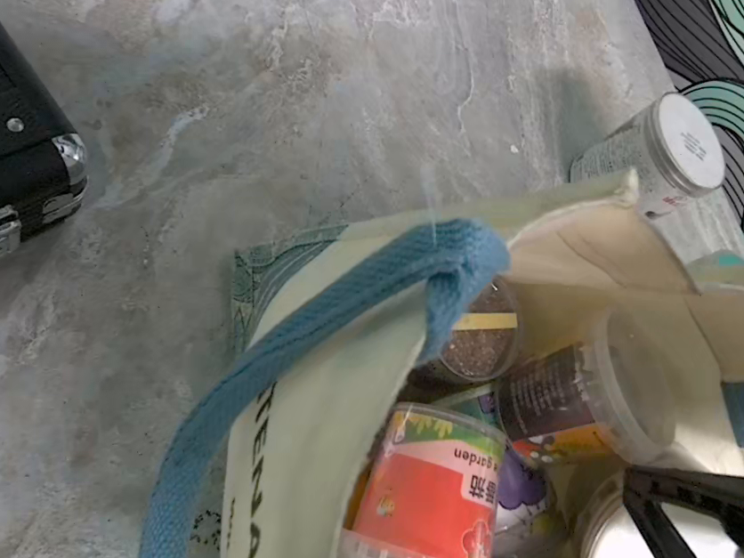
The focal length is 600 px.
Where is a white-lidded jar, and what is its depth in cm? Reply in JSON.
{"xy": [668, 141], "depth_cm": 48.7}
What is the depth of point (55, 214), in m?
0.29
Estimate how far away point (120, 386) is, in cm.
30.3
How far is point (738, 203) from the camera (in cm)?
76.2
